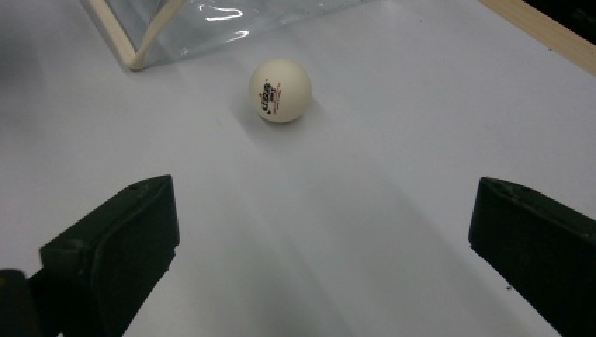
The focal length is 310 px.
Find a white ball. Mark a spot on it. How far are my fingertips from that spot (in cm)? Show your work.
Where the fingertips would meet: pixel (321, 186), depth ~ 11.2 cm
White ball: pixel (280, 87), depth ~ 17.6 cm
Ahead = object depth - fingertip depth = 17.6 - 11.2 = 6.4 cm
Right of the fingertips ~ -1.9 cm
Down from the fingertips ~ -5.3 cm
Distance = sqrt(ahead**2 + right**2 + down**2) = sqrt(6.4**2 + (-1.9)**2 + (-5.3)**2) = 8.5 cm
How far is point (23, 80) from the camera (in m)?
0.20
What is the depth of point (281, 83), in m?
0.18
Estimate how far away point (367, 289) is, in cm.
15.4
